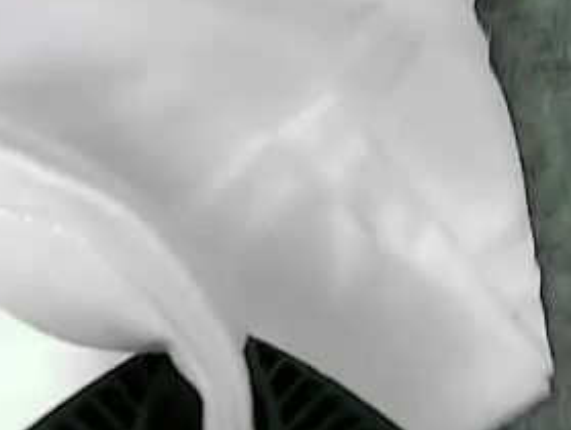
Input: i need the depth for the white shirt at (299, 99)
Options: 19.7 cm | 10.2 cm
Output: 19.7 cm
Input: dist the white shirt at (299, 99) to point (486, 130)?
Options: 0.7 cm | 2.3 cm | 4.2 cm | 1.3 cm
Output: 4.2 cm
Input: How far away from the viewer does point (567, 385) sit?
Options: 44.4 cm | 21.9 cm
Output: 21.9 cm
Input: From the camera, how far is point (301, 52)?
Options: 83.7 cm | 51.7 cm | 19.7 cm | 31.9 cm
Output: 19.7 cm
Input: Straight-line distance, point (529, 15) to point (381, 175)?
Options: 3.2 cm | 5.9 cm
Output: 5.9 cm
